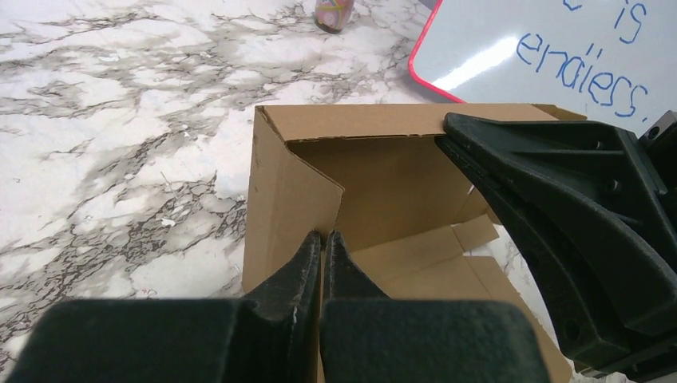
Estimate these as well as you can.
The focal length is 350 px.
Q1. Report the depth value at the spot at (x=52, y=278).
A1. approx. 0.193 m

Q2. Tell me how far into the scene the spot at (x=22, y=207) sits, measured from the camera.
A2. approx. 0.209 m

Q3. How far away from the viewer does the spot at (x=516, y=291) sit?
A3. approx. 0.307 m

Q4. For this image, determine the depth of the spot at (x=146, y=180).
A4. approx. 0.250 m

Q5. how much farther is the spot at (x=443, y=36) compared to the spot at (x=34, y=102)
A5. approx. 0.184 m

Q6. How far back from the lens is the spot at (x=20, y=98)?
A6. approx. 0.252 m

